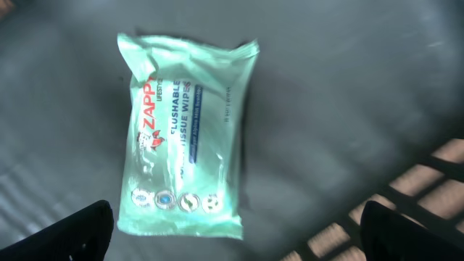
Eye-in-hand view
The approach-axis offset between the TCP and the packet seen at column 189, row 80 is 7.3 centimeters.
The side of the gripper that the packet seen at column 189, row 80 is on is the left.
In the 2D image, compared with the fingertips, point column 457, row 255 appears lower.
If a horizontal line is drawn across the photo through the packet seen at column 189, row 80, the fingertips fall below it.
